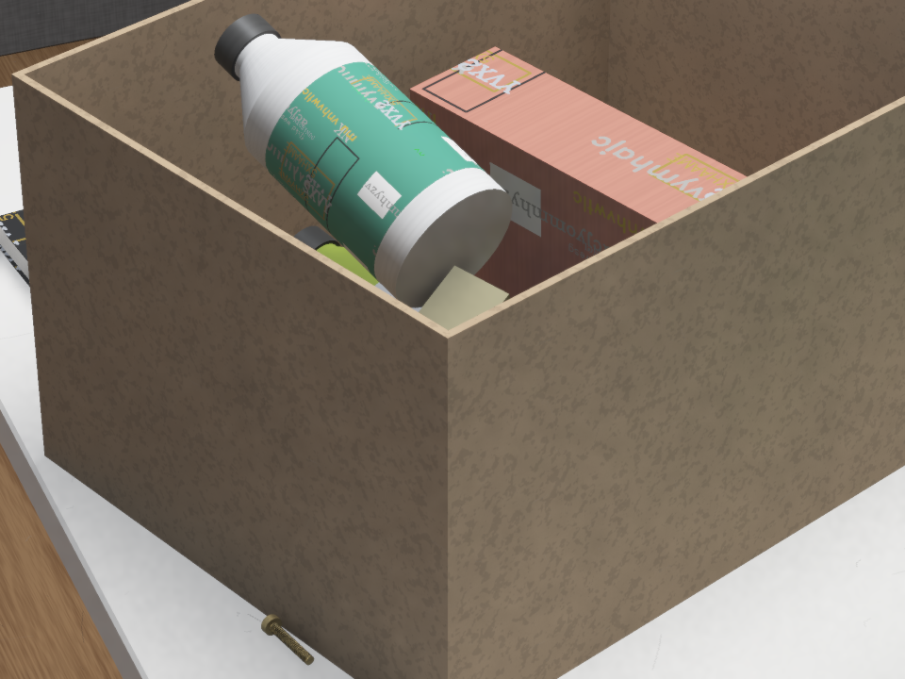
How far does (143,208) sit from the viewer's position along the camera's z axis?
4.748 feet

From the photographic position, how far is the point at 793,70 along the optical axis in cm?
167.9

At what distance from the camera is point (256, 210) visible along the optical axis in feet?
5.378

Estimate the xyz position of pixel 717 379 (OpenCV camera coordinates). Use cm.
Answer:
(12.1, 1.8, 145.7)

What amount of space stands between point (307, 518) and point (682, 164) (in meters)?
0.260

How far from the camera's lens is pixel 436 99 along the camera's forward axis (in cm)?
159.5

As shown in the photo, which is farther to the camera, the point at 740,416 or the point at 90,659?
the point at 90,659

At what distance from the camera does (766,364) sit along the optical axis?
1.480 metres

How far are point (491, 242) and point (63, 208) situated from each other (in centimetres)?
20.6

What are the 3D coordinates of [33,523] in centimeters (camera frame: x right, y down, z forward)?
(-39.8, 17.5, 303.0)

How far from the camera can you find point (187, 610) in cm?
151.0

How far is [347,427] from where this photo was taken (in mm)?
1390

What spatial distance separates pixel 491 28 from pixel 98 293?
31.0cm

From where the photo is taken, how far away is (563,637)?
1458 millimetres

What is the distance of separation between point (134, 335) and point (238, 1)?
18.3cm

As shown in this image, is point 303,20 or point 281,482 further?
point 303,20

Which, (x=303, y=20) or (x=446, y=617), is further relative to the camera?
(x=303, y=20)
